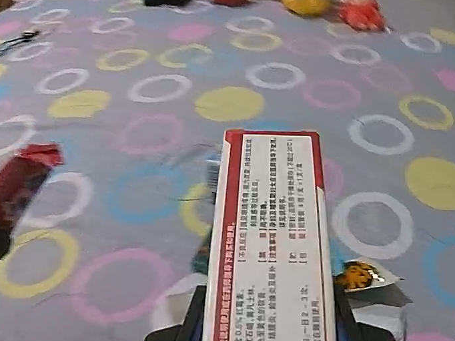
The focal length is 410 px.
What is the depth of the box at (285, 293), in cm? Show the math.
Actual span ~ 3.3 cm
Edge pixels: (206, 293), (333, 293)
Span in pixels = 333 - 206 = 127 px
Depth = focal length * actual span / span in pixels = 410 * 3.3 / 127 = 10.7 cm
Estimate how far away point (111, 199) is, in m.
0.49
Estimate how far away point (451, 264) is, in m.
0.45
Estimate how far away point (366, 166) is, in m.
0.56
